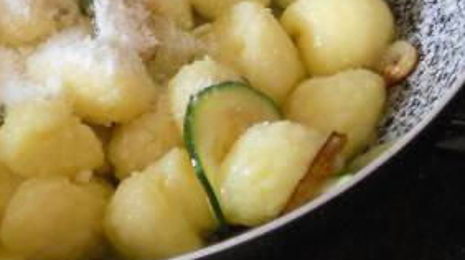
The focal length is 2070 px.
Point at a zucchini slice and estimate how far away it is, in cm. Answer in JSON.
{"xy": [221, 130], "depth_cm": 46.3}
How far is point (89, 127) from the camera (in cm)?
48.0
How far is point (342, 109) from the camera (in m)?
0.475
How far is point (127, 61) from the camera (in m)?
0.480
